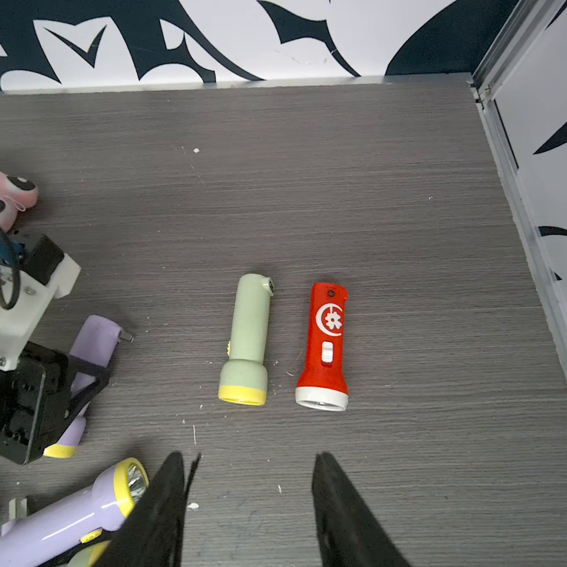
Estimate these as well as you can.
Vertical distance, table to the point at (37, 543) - 30mm
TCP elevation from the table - 232mm
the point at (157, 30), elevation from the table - 60mm
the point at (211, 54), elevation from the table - 26mm
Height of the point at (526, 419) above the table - 0mm
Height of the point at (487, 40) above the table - 24mm
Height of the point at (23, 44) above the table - 54mm
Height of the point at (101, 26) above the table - 69mm
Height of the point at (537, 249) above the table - 0mm
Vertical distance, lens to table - 339mm
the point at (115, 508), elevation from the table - 39mm
